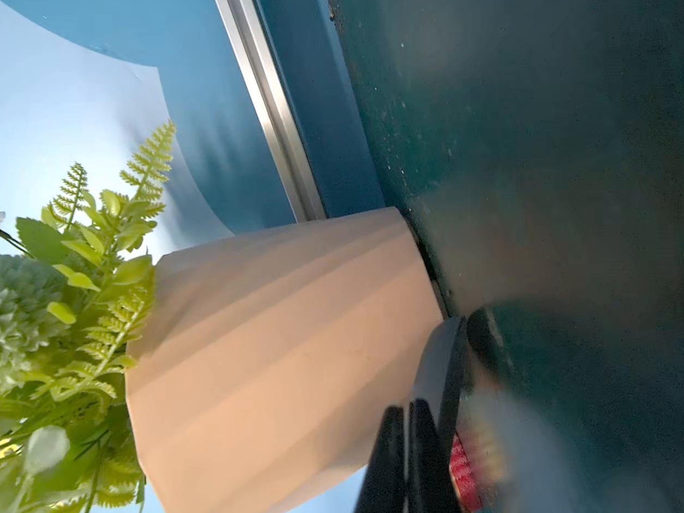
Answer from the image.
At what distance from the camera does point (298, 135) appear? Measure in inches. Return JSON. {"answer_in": 13.3}
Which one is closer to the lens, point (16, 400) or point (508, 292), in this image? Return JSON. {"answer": "point (508, 292)"}
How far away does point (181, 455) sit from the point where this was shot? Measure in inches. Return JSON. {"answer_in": 8.9}
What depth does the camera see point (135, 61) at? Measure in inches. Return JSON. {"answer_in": 14.3}
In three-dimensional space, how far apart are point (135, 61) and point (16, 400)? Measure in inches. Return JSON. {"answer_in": 11.0}
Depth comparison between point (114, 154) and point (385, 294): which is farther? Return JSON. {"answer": "point (114, 154)"}
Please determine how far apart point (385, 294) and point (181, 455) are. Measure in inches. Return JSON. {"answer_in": 5.4}
